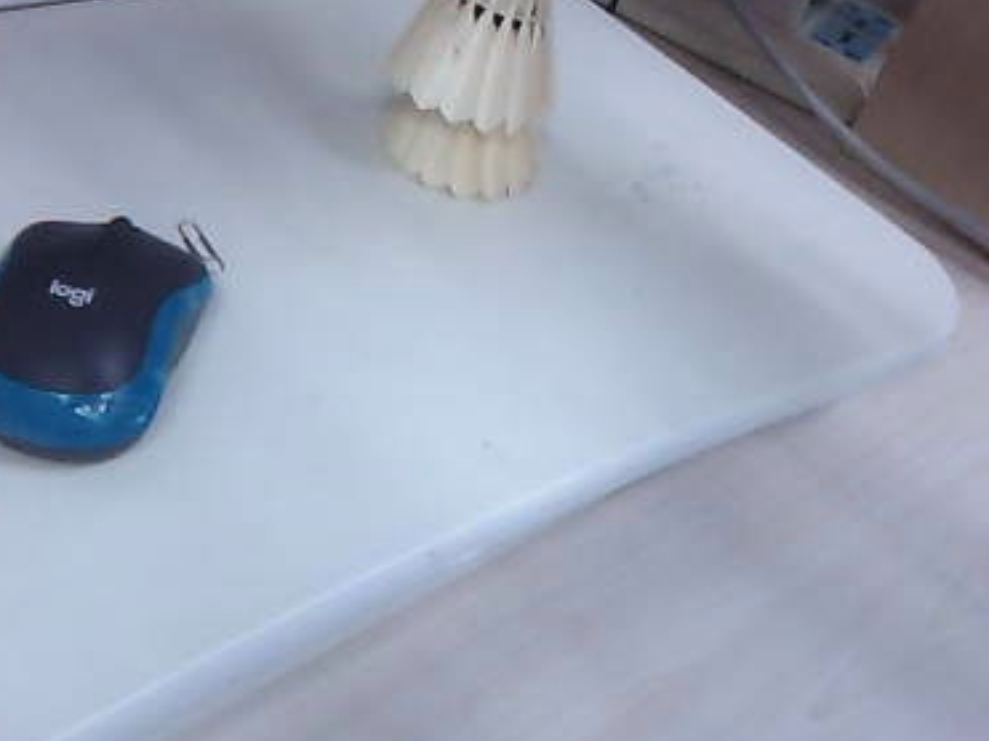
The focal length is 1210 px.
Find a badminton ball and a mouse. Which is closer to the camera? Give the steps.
Badminton ball: pixel (473, 62), depth ≈ 43.6 cm
Mouse: pixel (81, 321), depth ≈ 32.4 cm
Compare the depths: 32.4 < 43.6
Closer: mouse
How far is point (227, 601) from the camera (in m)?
0.321
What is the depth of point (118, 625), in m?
0.308
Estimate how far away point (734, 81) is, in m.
0.704
